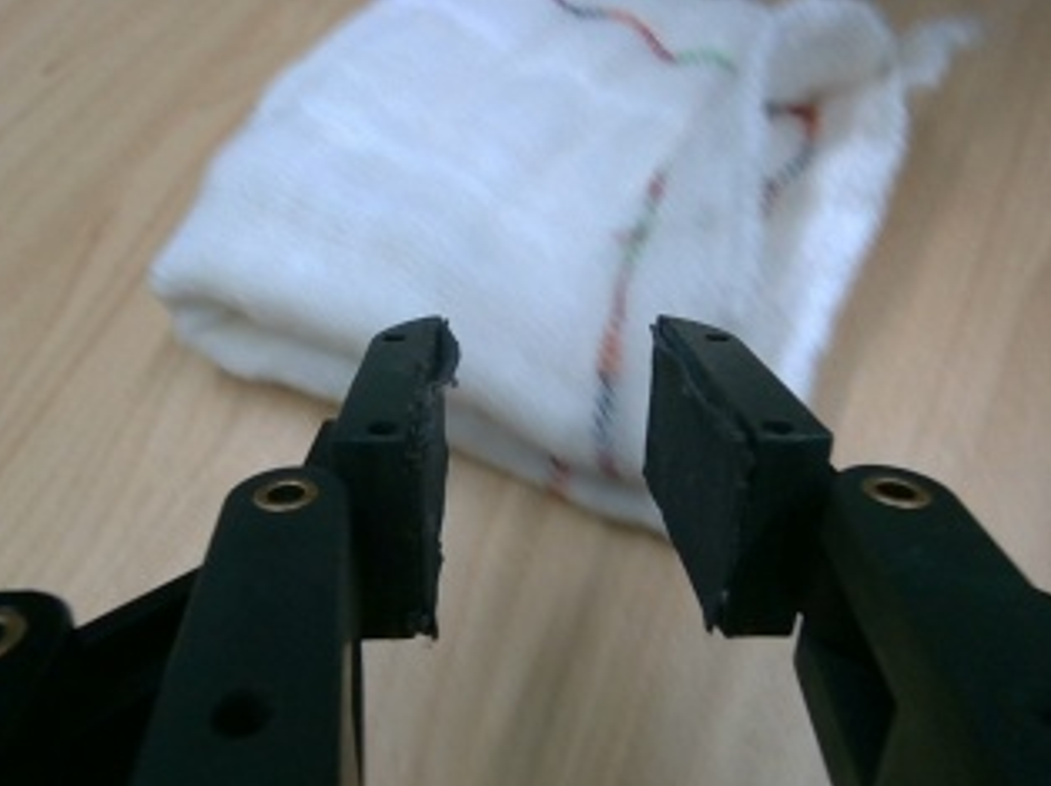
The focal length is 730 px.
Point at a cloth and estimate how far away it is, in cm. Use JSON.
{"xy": [540, 168], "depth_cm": 15.6}
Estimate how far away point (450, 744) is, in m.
0.13
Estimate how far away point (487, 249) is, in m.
0.14
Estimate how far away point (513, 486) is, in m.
0.15
